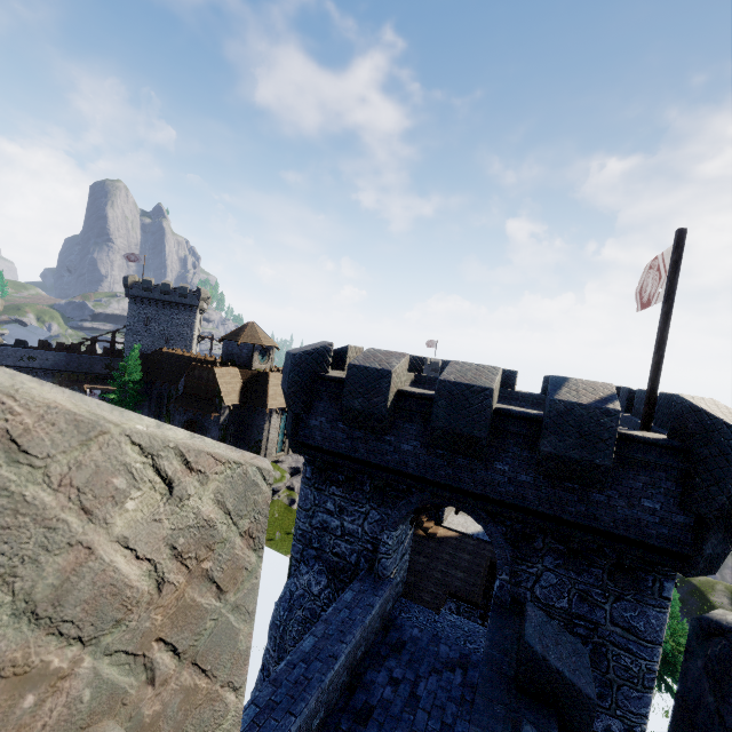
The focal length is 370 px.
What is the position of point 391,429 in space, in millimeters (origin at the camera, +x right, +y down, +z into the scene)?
(712, 1756, 10125)

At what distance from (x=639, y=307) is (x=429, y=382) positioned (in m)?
10.6

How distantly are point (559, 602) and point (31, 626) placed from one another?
35.9 feet

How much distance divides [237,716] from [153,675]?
1.95 ft

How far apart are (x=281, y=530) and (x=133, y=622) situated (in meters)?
35.3

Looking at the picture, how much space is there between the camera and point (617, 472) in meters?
7.94

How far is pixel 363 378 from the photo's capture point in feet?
32.6

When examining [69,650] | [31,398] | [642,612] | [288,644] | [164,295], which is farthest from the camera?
[164,295]

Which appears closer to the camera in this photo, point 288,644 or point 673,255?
point 673,255

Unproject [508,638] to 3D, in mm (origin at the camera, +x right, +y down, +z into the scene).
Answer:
(3125, 5986, 8031)

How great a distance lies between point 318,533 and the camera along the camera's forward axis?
11602 millimetres

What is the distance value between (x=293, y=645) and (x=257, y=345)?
103 feet

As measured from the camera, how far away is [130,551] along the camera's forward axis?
2.82 feet

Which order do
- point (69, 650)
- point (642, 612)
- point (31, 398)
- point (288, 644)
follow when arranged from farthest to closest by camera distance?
point (288, 644) > point (642, 612) > point (69, 650) > point (31, 398)

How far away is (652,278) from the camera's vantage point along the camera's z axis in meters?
9.92

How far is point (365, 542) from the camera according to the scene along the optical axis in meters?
10.9

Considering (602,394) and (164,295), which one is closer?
(602,394)

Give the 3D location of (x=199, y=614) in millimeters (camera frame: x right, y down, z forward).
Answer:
(-496, 741, 1091)

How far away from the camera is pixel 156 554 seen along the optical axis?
0.92 metres

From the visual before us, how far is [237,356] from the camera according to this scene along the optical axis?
38312mm

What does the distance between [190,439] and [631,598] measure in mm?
10857

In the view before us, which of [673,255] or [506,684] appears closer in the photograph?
[506,684]

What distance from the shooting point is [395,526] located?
10477mm
